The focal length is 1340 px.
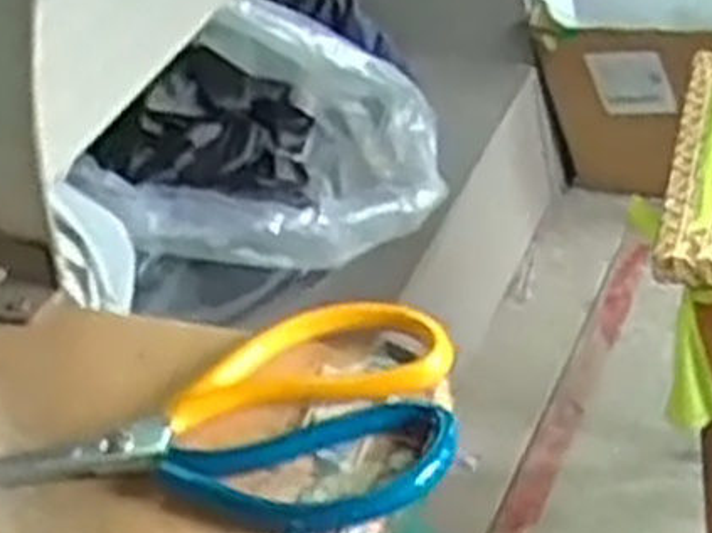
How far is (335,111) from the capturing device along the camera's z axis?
133.1 centimetres

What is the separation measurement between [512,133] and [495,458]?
0.473 meters

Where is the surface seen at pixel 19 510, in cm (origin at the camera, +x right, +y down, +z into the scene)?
(-11.7, 8.7, 50.4)

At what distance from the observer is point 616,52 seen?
1.670m

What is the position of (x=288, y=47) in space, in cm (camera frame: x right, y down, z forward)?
(-5.8, -20.2, 128.5)

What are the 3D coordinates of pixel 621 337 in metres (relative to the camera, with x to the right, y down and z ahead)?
(0.338, 0.090, 1.684)

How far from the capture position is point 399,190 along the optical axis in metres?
1.276

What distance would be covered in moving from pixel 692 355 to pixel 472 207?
77.5 centimetres

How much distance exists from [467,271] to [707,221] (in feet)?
2.669

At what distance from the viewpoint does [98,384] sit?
0.558 m

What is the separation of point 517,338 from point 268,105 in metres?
0.618

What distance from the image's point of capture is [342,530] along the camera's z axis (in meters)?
0.459

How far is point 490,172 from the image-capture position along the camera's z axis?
5.988 ft

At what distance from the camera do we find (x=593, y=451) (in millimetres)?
1569

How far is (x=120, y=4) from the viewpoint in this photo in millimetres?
1249

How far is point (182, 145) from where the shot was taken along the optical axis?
4.195 ft
